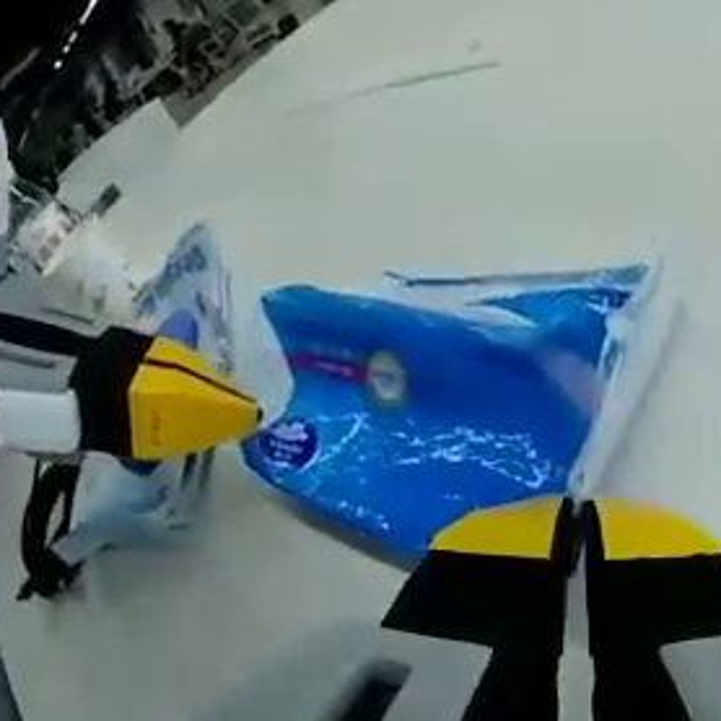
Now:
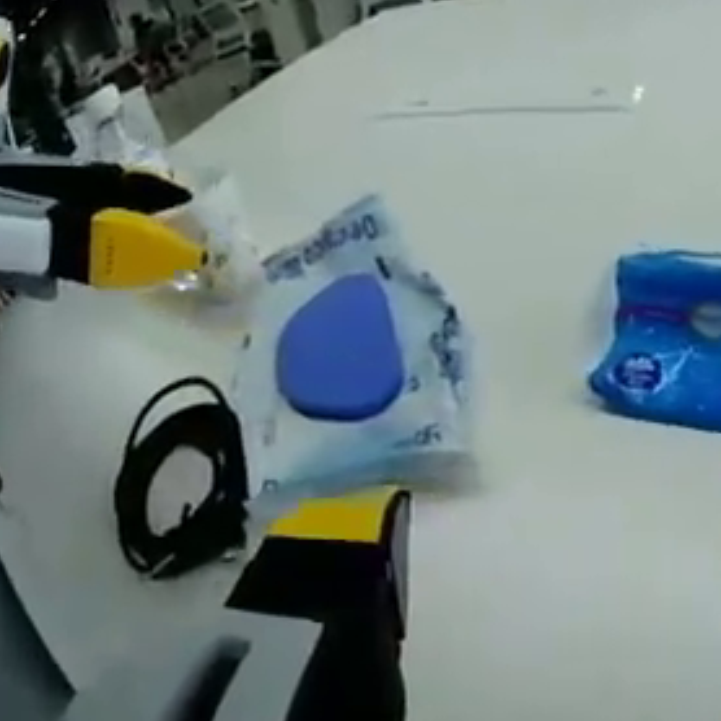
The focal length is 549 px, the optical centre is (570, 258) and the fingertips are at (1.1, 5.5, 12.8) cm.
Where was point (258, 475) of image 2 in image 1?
[75, 516]
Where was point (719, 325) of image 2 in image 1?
[394, 384]
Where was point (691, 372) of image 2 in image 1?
[354, 446]
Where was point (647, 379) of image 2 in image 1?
[296, 452]
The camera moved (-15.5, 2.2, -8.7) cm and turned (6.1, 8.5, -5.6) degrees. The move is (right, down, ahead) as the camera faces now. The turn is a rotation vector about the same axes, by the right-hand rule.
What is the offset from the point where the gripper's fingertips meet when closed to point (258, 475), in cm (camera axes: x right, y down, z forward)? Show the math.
Same point in image 1: (75, 516)
Lens distortion: too large to triangulate
Estimated depth ≈ 20.8 cm
Right of the camera ≈ -14.4 cm
Down from the camera ≈ 10.0 cm
From the fingertips = (right, down, depth) − fingertips = (-14.4, 10.0, 20.8) − (1.1, 5.5, 12.8) = (-15.5, 4.5, 8.0) cm
Would the fingertips close on that exact spot? no
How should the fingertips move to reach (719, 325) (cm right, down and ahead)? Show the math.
Same point in image 1: (394, 384)
Lens distortion: small
Without the rotation = (394, 384) rotated by (-6.1, -8.5, 5.6) degrees = (276, 434)
Disparity in x = 276 − 719 = -443 px
Pixels from centre = 276 − 570 = -294 px
Depth = (focal length × move right − pixels from centre × move ahead) ÷ disparity = (549 × (-15.5) − (-294) × (-8.7)) ÷ (-443) = (-8509.5 − 2557.8) ÷ (-443) = -11067.3 ÷ (-443) = 25.0 cm
Right of the camera ≈ 7.0 cm
Down from the camera ≈ 3.2 cm
From the fingertips = (right, down, depth) − fingertips = (7.0, 3.2, 25.0) − (1.1, 5.5, 12.8) = (5.9, -2.3, 12.2) cm
Would the fingertips close on that exact spot? no
